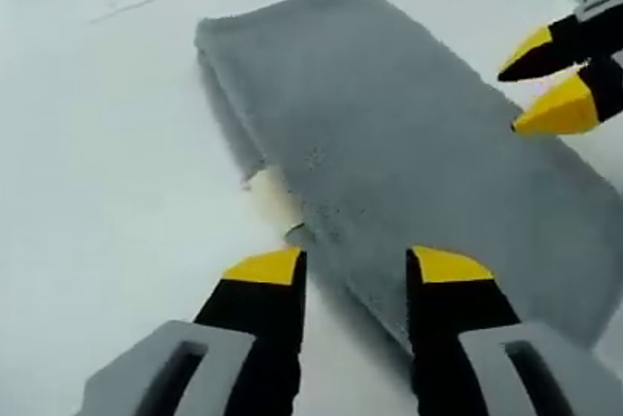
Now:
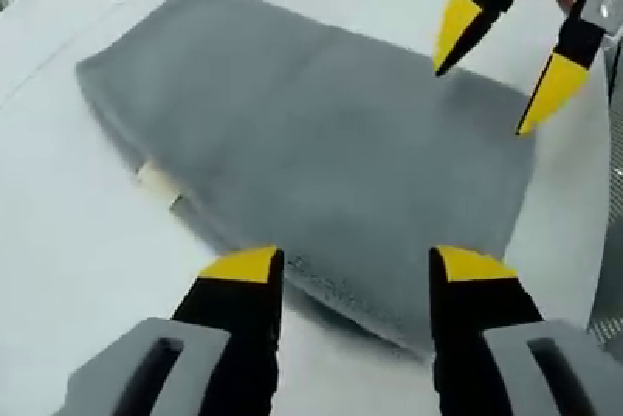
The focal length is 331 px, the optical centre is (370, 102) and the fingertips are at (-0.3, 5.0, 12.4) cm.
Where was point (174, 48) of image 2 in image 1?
[317, 42]
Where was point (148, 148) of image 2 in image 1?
[265, 143]
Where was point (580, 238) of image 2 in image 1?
out of view
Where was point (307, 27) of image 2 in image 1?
[454, 64]
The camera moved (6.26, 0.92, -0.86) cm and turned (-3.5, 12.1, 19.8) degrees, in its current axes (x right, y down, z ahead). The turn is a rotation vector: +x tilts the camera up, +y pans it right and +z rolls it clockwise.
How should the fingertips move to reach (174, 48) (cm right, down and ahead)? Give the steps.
Match in image 1: (317, 42)
Lens distortion: too large to triangulate
Depth ≈ 26.7 cm
Right of the camera ≈ -18.3 cm
Down from the camera ≈ -5.0 cm
From the fingertips = (right, down, depth) - fingertips = (-18.3, -5.0, 26.7) - (-0.3, 5.0, 12.4) = (-18.0, -10.0, 14.3) cm
Between the fingers? no
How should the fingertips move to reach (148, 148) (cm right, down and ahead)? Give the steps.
Match in image 1: (265, 143)
Lens distortion: too large to triangulate
Depth ≈ 19.2 cm
Right of the camera ≈ -15.6 cm
Down from the camera ≈ 3.2 cm
From the fingertips = (right, down, depth) - fingertips = (-15.6, 3.2, 19.2) - (-0.3, 5.0, 12.4) = (-15.3, -1.8, 6.8) cm
Between the fingers? no
